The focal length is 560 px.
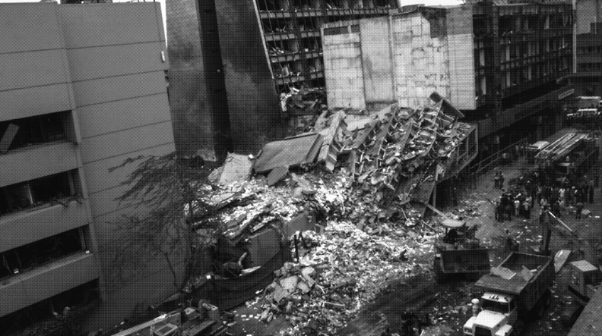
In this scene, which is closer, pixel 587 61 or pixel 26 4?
pixel 26 4

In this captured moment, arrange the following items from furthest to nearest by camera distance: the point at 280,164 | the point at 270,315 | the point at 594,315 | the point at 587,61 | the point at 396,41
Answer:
the point at 587,61
the point at 396,41
the point at 280,164
the point at 270,315
the point at 594,315

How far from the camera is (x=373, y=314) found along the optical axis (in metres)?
16.5

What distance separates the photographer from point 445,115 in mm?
28266

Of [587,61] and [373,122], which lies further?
[587,61]

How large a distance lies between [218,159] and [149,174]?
2075cm

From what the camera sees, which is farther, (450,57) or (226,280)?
(450,57)

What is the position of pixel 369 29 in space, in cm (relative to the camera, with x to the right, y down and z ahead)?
(395, -804, 3272)

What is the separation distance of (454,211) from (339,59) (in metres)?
13.8

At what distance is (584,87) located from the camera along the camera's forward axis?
5469 cm

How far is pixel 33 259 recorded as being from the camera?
1603 cm

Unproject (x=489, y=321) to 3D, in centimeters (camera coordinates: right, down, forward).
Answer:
(471, 385, 1405)

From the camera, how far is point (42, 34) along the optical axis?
15008 mm

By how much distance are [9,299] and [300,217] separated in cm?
1076

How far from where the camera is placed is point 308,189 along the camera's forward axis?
78.4ft

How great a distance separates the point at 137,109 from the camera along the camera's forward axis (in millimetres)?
17844

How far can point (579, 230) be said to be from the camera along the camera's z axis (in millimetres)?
22109

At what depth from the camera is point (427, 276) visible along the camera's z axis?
61.5 ft

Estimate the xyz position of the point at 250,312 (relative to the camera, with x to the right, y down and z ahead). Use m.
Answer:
(-1.55, 4.43, 17.30)

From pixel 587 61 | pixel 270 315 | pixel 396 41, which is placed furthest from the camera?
pixel 587 61

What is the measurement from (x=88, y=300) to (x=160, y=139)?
5530mm

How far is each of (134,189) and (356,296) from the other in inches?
297

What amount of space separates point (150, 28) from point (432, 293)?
1224 cm
